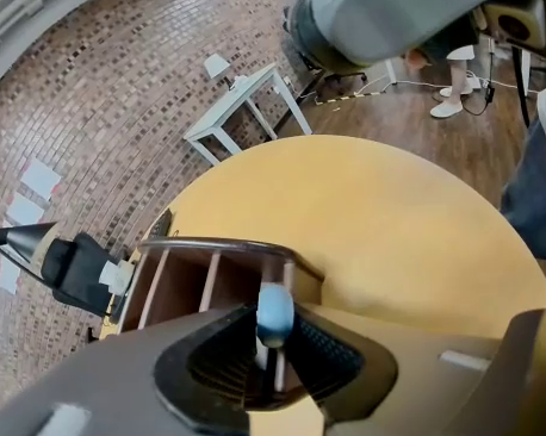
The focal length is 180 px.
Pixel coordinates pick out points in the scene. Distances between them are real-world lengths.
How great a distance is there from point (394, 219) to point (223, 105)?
55.74 inches

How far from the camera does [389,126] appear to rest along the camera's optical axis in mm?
1195

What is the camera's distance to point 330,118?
167.5cm

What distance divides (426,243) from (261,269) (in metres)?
0.148

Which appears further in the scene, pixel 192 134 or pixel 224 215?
pixel 192 134

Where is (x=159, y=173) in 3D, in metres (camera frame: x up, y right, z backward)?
(0.386, -0.977, -1.366)

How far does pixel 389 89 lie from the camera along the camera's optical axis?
1409 mm

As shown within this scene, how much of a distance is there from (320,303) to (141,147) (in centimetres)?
167.8

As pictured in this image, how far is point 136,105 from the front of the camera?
109.6 centimetres

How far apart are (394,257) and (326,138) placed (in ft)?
0.725

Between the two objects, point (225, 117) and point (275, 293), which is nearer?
point (275, 293)

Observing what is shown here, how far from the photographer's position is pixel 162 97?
1.215m

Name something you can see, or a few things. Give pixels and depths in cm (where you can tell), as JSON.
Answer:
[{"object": "knife", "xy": [273, 311], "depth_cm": 8.5}, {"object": "box", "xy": [200, 282]}]

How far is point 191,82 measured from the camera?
133.5 centimetres

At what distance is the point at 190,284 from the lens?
158 mm

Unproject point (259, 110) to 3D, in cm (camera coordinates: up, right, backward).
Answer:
(121.5, -15.0, -183.8)

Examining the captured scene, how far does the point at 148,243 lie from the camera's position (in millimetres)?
147

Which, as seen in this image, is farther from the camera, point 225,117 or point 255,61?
point 255,61
